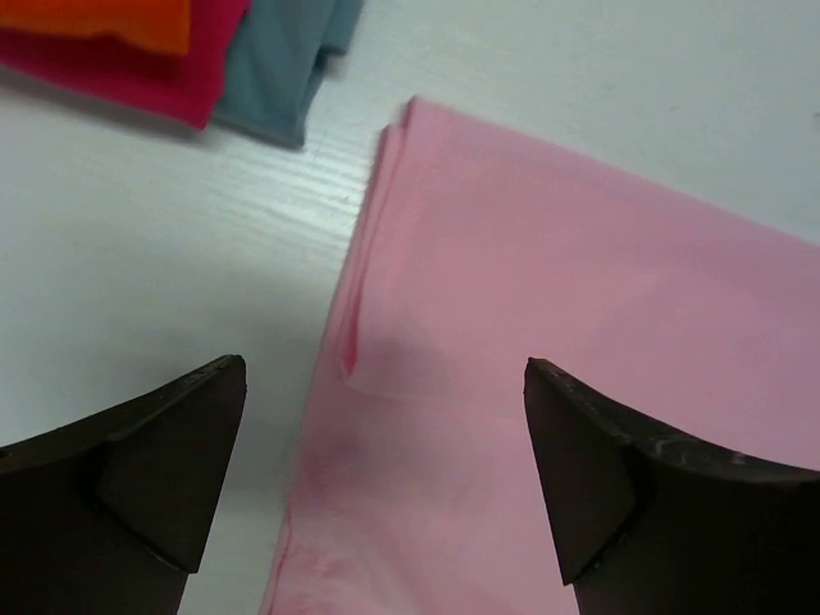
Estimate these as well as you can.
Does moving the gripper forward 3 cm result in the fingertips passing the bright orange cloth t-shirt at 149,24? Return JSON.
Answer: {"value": false}
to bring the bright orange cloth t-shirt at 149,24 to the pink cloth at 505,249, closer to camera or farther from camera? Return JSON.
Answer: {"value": "farther"}
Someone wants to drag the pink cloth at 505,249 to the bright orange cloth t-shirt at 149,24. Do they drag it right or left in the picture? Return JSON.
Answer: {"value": "left"}
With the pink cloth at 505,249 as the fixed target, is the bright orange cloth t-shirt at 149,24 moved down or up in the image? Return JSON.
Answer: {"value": "down"}
